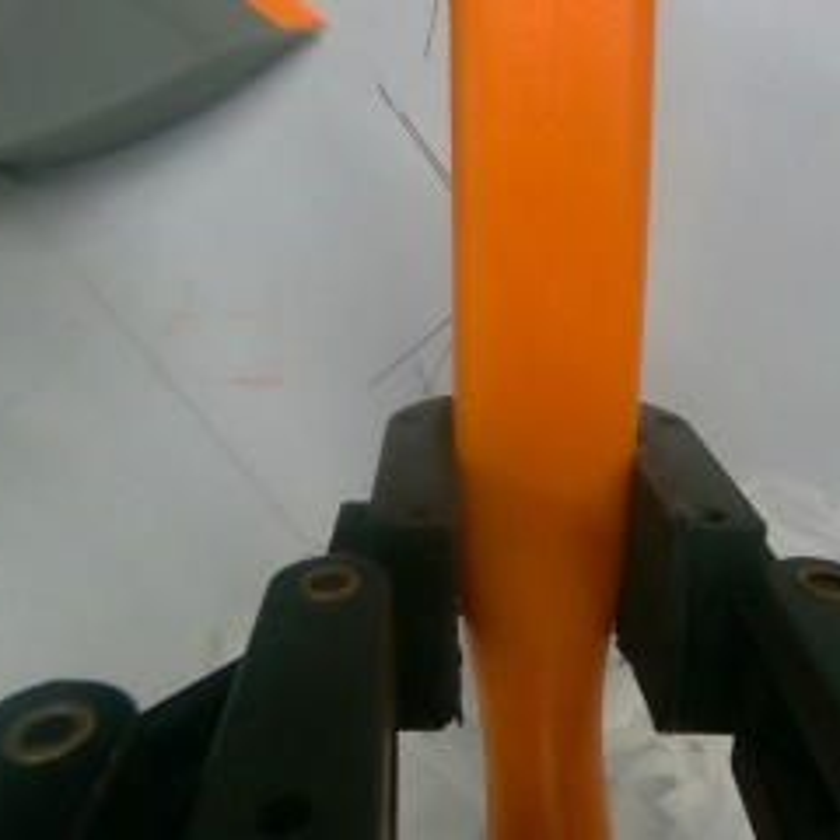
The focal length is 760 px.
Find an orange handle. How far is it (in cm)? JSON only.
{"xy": [551, 57], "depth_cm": 7.8}
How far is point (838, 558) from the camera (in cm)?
18.2
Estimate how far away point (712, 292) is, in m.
0.212
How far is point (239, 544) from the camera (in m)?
0.215
